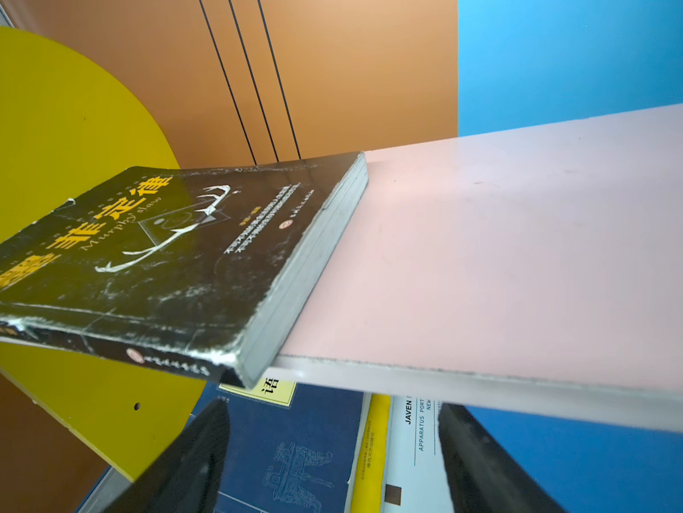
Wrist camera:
Which object has the greater depth, the spot at pixel x=277, y=209 or the spot at pixel x=0, y=121? Answer: the spot at pixel x=0, y=121
What is the direct line distance between the spot at pixel x=56, y=313 and the spot at pixel x=559, y=492 in millimeters? Answer: 366 millimetres
What's the distance to the spot at pixel x=509, y=465 from the camera position in millimeters? Answer: 67 millimetres
How much deeper does the spot at pixel x=192, y=126 sit in the image than the spot at pixel x=558, y=223 in millimeters? Answer: 297 millimetres
Can you tell how much farther the camera is from the spot at pixel x=559, y=492 than from the spot at pixel x=56, y=313 in millimeters? Answer: 154 millimetres
